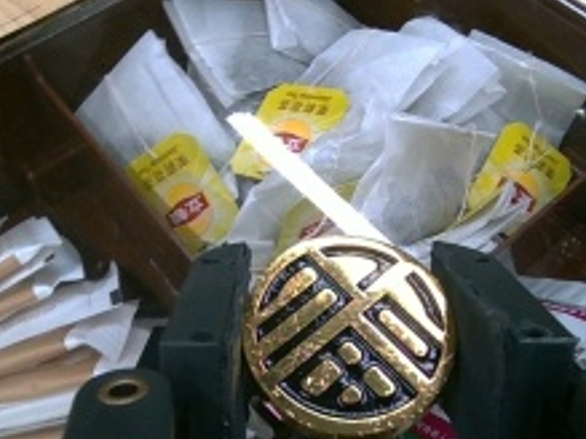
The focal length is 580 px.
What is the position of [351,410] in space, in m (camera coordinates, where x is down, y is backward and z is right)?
(0.027, -0.081, 0.008)

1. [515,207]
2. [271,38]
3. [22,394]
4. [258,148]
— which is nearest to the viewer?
[22,394]

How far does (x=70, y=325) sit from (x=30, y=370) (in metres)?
0.013

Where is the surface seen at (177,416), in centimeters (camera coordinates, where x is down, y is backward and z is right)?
(2.4, -6.9, -1.4)

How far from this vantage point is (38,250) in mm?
152

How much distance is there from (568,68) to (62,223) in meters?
0.165

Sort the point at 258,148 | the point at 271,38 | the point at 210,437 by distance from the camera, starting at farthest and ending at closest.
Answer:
the point at 271,38
the point at 258,148
the point at 210,437

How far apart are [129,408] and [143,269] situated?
0.111 metres

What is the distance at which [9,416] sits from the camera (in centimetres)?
11.5

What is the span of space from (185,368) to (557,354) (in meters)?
0.046

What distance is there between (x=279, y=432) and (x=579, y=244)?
0.413 ft

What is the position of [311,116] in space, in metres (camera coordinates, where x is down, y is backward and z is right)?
(-0.028, -0.162, 0.005)

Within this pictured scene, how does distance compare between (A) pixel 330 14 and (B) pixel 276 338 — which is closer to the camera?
(B) pixel 276 338

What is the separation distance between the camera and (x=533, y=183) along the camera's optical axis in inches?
6.76

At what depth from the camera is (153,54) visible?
0.171m

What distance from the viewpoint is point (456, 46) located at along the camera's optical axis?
17.3cm

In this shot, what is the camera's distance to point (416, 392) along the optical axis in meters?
0.082

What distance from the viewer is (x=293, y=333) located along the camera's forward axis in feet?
0.285

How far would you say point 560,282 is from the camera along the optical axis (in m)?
0.167

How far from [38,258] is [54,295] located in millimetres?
14

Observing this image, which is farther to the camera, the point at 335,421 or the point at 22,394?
the point at 22,394

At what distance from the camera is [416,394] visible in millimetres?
81

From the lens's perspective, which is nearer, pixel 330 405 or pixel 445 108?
pixel 330 405
